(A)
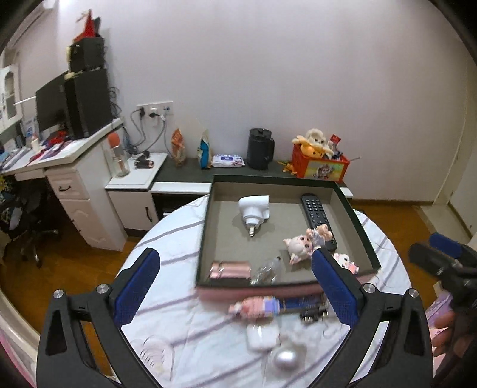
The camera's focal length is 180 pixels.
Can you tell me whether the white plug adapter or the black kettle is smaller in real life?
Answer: The white plug adapter.
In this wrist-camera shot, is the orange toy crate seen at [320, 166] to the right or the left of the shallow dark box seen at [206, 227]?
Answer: Right.
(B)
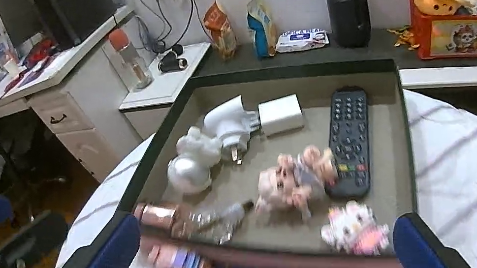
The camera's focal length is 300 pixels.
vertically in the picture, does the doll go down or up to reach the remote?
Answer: Up.
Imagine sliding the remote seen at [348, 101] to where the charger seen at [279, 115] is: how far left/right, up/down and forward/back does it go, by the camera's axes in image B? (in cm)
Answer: Left by 8.1 centimeters / down by 1.6 centimeters / forward by 1.0 centimeters.
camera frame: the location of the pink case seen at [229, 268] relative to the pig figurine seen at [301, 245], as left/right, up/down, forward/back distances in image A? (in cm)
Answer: Left by 11.1 centimeters / down by 1.9 centimeters / back by 4.0 centimeters.
